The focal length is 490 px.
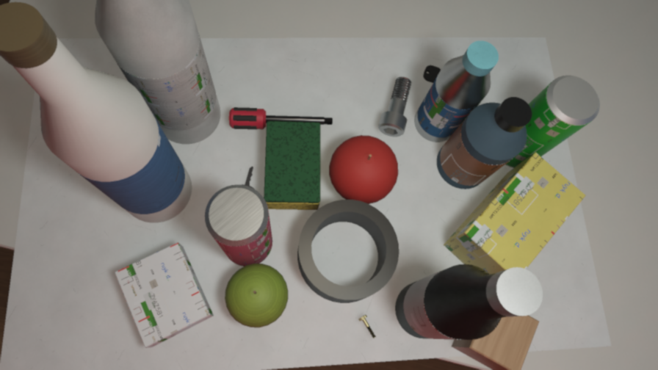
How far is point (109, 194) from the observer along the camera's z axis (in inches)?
17.08

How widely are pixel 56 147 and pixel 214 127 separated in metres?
0.230

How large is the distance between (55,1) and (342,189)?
1.406 feet

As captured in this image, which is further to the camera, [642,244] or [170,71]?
[642,244]

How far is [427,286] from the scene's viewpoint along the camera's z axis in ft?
1.377

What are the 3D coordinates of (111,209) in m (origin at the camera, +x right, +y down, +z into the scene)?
(-0.236, 0.027, 0.533)

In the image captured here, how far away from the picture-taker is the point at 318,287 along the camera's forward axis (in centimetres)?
47.9

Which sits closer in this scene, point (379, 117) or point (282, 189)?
point (282, 189)

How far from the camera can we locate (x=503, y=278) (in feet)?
1.019

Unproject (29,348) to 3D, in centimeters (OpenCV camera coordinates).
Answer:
(-29.7, 16.2, 48.6)

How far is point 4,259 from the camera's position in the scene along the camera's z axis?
128.1 cm

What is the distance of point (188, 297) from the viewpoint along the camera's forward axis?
48.6 centimetres

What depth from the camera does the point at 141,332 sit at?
47.3 cm

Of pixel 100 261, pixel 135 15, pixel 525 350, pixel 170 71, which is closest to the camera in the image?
pixel 135 15

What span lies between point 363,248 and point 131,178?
258mm

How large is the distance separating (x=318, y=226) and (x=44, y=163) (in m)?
0.314

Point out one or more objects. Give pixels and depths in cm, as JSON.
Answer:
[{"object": "bottle", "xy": [95, 121], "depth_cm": 32.9}, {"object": "can", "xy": [240, 224], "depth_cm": 40.4}]

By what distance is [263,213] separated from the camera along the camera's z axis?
409 mm
